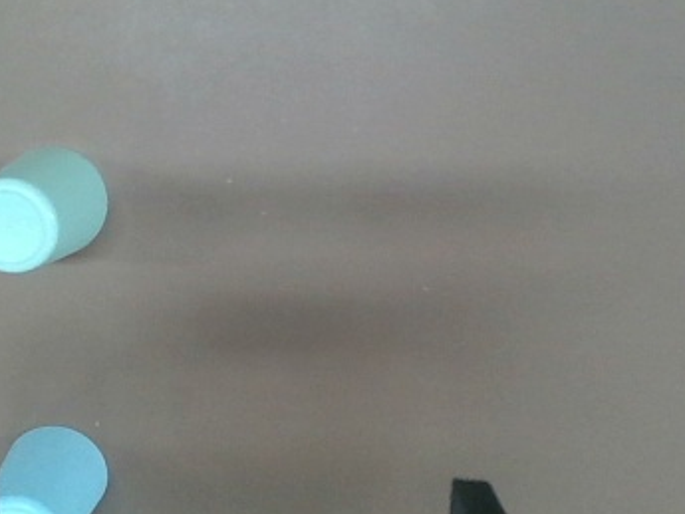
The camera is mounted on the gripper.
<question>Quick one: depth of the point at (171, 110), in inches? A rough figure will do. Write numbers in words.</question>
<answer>twenty inches</answer>
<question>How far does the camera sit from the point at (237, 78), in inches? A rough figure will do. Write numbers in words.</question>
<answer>twenty inches</answer>
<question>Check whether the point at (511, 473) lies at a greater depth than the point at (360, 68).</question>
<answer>yes</answer>
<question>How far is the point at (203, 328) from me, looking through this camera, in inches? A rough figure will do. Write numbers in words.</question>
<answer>twenty-one inches</answer>
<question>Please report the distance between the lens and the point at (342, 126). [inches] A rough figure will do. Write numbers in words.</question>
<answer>twenty inches</answer>
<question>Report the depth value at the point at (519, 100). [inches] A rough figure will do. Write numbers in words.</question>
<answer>twenty inches</answer>
